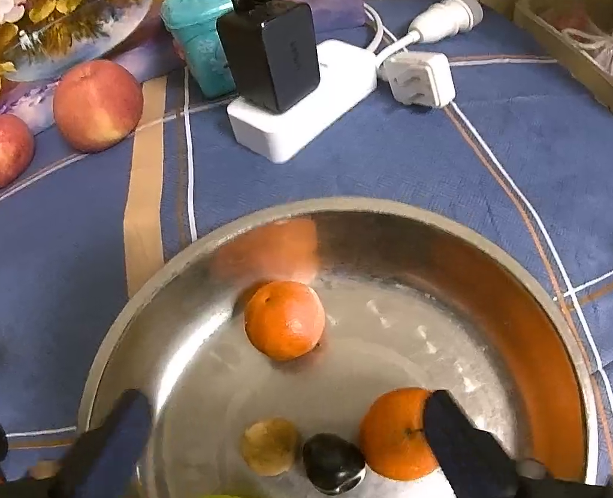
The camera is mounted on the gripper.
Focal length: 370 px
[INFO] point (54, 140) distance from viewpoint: 29.3 cm
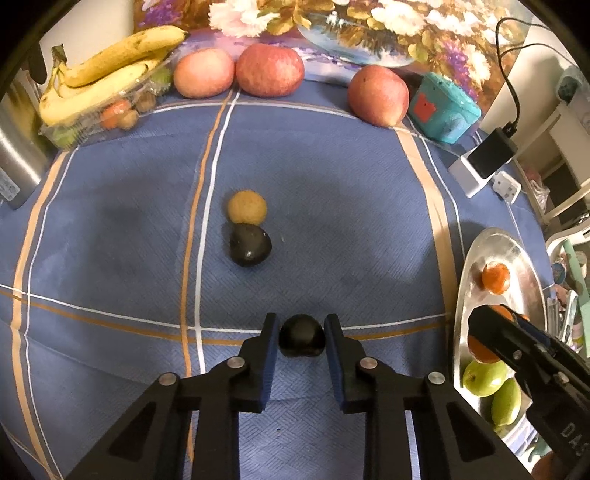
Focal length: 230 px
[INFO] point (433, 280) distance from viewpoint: 16.7 cm
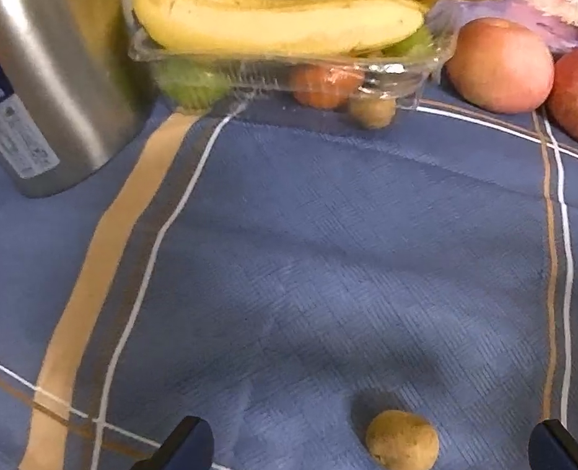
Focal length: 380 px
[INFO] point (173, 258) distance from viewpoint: 17.8 cm
